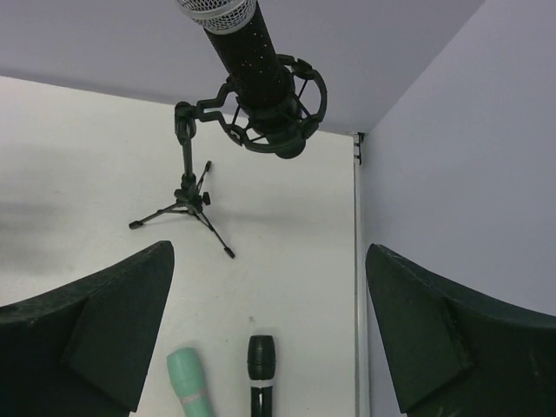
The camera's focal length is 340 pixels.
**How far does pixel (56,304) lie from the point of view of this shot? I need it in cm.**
Pixel (56,304) appears at a camera distance of 7.7 centimeters.

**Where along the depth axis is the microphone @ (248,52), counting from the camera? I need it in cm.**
The camera depth at the microphone @ (248,52) is 23.3 centimeters.

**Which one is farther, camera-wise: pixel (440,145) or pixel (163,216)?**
Between pixel (440,145) and pixel (163,216), the more distant from the lens is pixel (163,216).

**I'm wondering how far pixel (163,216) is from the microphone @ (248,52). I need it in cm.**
The direct distance between the microphone @ (248,52) and pixel (163,216) works out to 41.7 centimeters.

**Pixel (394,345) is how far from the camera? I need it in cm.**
Along the camera's viewing axis, pixel (394,345) is 11.3 centimeters out.

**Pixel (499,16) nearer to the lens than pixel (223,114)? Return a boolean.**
True

